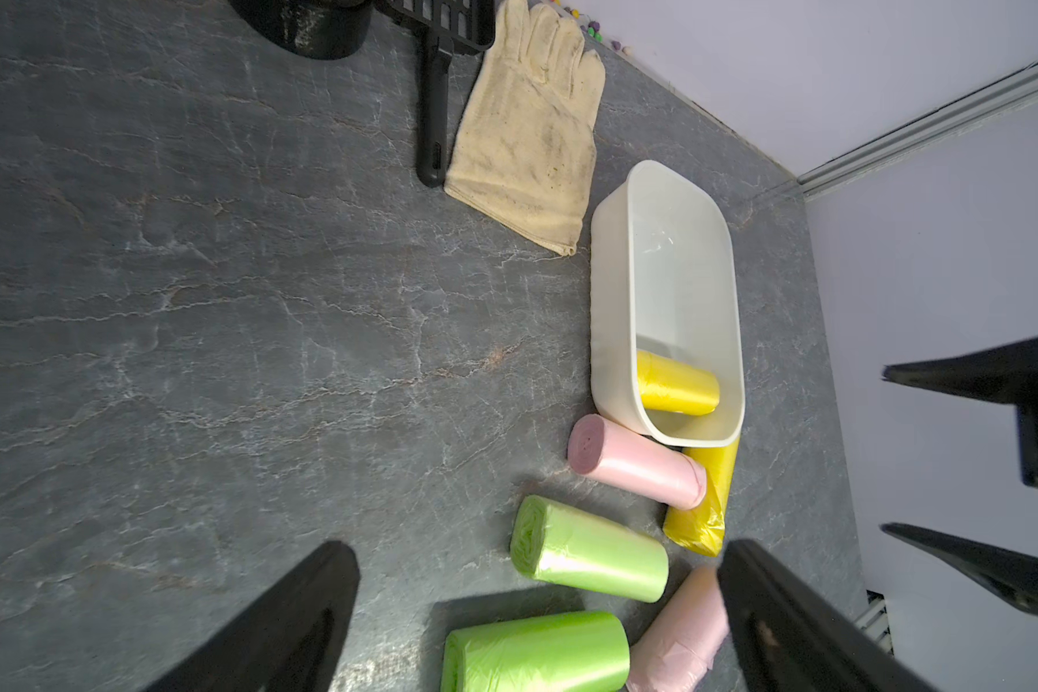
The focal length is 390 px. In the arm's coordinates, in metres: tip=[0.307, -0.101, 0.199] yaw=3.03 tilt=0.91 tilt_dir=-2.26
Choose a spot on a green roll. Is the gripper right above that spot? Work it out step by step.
Green roll: at (570, 549)
Spot straight below the gripper: (360, 494)
Gap right in the picture ≈ 0.134 m
Gap up in the picture ≈ -0.038 m
Picture right, in the arm's axes = (cos(yaw), sin(yaw)) = (cos(3.03), sin(3.03)) = (-0.994, 0.111)
Picture up, in the arm's axes = (-sin(yaw), cos(yaw)) = (-0.111, -0.994)
Move = gap right × picture right + gap up × picture up = 0.134 × (-0.994, 0.111) + (-0.038) × (-0.111, -0.994) = (-0.129, 0.053) m
New position = tip + move = (0.307, -0.101) + (-0.129, 0.053) = (0.178, -0.048) m
Distance to move = √((-0.129)² + 0.053²) = 0.139 m
Lined up (within 0.02 m)? 0.139 ≥ 0.02, so no
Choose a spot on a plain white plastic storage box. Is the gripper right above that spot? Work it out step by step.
Plain white plastic storage box: at (662, 255)
Spot straight below the gripper: (360, 494)
Gap right in the picture ≈ 0.301 m
Gap up in the picture ≈ 0.229 m
Picture right, in the arm's axes = (cos(yaw), sin(yaw)) = (cos(3.03), sin(3.03)) = (-0.994, 0.111)
Picture up, in the arm's axes = (-sin(yaw), cos(yaw)) = (-0.111, -0.994)
Move = gap right × picture right + gap up × picture up = 0.301 × (-0.994, 0.111) + 0.229 × (-0.111, -0.994) = (-0.325, -0.194) m
New position = tip + move = (0.307, -0.101) + (-0.325, -0.194) = (-0.018, -0.295) m
Distance to move = √((-0.325)² + (-0.194)²) = 0.378 m
Lined up (within 0.02 m)? 0.378 ≥ 0.02, so no
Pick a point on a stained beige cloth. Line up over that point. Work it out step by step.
Stained beige cloth: at (524, 147)
Spot straight below the gripper: (360, 494)
Gap right in the picture ≈ 0.109 m
Gap up in the picture ≈ 0.277 m
Picture right, in the arm's axes = (cos(yaw), sin(yaw)) = (cos(3.03), sin(3.03)) = (-0.994, 0.111)
Picture up, in the arm's axes = (-sin(yaw), cos(yaw)) = (-0.111, -0.994)
Move = gap right × picture right + gap up × picture up = 0.109 × (-0.994, 0.111) + 0.277 × (-0.111, -0.994) = (-0.139, -0.263) m
New position = tip + move = (0.307, -0.101) + (-0.139, -0.263) = (0.168, -0.364) m
Distance to move = √((-0.139)² + (-0.263)²) = 0.297 m
Lined up before the move (within 0.02 m)? 0.297 ≥ 0.02, so no
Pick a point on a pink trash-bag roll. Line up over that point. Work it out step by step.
Pink trash-bag roll: at (613, 455)
Spot straight below the gripper: (360, 494)
Gap right in the picture ≈ 0.176 m
Gap up in the picture ≈ 0.022 m
Picture right, in the arm's axes = (cos(yaw), sin(yaw)) = (cos(3.03), sin(3.03)) = (-0.994, 0.111)
Picture up, in the arm's axes = (-sin(yaw), cos(yaw)) = (-0.111, -0.994)
Move = gap right × picture right + gap up × picture up = 0.176 × (-0.994, 0.111) + 0.022 × (-0.111, -0.994) = (-0.177, -0.002) m
New position = tip + move = (0.307, -0.101) + (-0.177, -0.002) = (0.130, -0.103) m
Distance to move = √((-0.177)² + (-0.002)²) = 0.177 m
Lined up before the move (within 0.02 m)? 0.177 ≥ 0.02, so no
